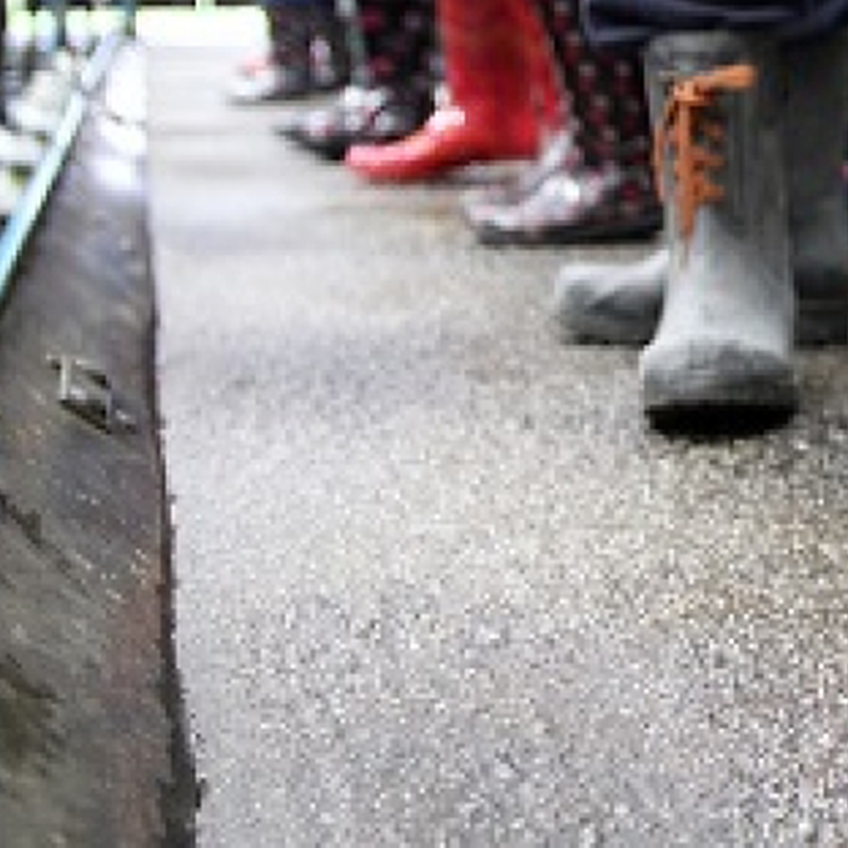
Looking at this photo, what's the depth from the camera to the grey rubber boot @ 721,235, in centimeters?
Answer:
186.1 cm
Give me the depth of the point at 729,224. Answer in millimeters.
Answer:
1864 mm
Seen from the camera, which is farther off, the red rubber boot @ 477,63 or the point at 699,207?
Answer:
the red rubber boot @ 477,63
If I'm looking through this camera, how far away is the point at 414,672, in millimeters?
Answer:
1496 mm
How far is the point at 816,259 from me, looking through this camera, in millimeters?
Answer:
2029 mm
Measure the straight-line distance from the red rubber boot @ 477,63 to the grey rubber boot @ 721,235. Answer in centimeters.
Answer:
115.3 cm
